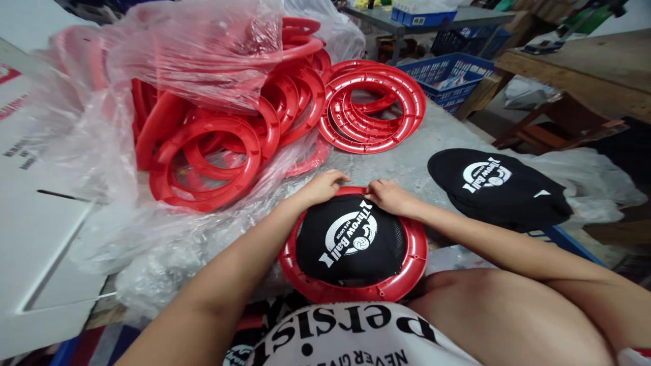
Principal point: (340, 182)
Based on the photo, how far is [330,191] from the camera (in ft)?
1.04

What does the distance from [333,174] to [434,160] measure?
1.048 ft

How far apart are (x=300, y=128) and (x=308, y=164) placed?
0.399ft

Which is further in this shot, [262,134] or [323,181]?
[262,134]

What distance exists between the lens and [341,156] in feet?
1.60

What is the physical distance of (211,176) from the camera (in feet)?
1.39

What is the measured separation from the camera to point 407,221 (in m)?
0.34

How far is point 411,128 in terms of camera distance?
487 mm

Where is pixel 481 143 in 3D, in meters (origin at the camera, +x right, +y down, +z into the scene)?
(0.439, -0.162, 0.498)

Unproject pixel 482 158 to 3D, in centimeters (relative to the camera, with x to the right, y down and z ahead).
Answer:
(39.6, -8.8, 44.6)

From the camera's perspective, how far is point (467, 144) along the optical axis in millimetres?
496

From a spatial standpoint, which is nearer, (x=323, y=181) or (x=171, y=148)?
(x=323, y=181)

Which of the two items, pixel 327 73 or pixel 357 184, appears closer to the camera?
pixel 357 184

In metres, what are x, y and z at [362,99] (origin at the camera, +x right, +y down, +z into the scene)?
(0.093, -0.461, 0.672)

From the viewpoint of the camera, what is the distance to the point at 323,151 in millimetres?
465

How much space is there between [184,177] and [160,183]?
6.3cm

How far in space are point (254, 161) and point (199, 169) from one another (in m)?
0.22

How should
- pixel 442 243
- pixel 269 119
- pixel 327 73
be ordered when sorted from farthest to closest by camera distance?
pixel 327 73
pixel 269 119
pixel 442 243

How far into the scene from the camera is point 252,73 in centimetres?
35.8

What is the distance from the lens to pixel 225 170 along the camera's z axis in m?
0.42

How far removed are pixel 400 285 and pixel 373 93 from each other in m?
0.84

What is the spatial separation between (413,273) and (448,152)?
1.413 feet

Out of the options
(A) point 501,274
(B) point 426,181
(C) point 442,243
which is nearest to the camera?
(A) point 501,274
